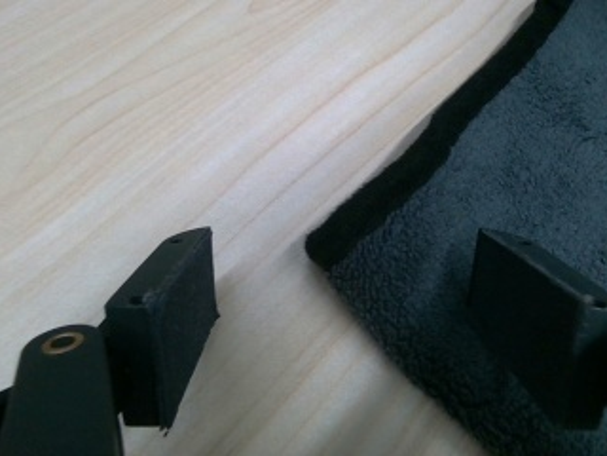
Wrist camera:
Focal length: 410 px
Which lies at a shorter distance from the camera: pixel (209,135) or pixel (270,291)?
Pixel (270,291).
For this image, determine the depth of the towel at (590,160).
11.3 cm.
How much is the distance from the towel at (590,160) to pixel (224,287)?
10.7 cm.
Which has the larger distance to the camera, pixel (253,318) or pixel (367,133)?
Pixel (367,133).
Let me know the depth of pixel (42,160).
12.6 cm.
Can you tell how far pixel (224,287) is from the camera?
11.1 cm.
